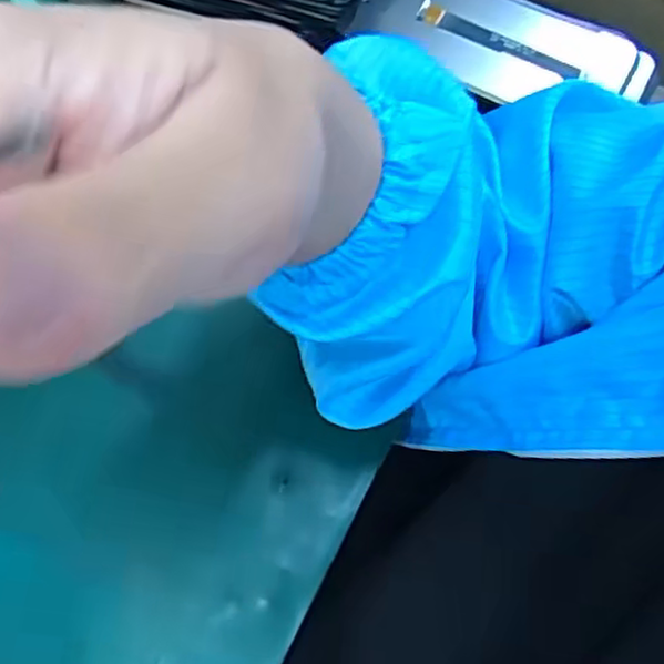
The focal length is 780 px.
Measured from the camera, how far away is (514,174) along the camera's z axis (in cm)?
33.4

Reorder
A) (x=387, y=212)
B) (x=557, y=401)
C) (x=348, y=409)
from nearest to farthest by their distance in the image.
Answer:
(x=387, y=212) → (x=557, y=401) → (x=348, y=409)

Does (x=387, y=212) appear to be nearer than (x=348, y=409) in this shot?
Yes

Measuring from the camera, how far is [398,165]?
251 mm

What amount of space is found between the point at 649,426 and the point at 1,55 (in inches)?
9.72

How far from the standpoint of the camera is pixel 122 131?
0.106 metres

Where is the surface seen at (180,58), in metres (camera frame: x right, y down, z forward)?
(-0.023, -0.042, 0.114)

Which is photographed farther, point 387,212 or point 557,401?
point 557,401

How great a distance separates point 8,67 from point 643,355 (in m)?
0.240

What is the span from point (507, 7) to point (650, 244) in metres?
0.212

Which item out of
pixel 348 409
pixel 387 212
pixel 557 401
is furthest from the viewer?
pixel 348 409

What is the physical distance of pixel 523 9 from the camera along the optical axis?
0.446 metres

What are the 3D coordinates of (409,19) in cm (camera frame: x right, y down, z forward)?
(4.4, -18.1, 43.8)

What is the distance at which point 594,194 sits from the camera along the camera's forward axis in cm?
30.7

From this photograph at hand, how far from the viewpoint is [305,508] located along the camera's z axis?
412 mm

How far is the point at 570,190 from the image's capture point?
31.5 centimetres

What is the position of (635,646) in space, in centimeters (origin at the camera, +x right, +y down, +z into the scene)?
(10.0, 10.3, 27.8)

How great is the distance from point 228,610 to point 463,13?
1.141 feet

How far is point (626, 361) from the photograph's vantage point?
285 mm

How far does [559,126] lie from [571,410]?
122 millimetres

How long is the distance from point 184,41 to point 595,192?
229 mm

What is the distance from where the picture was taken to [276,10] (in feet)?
1.506
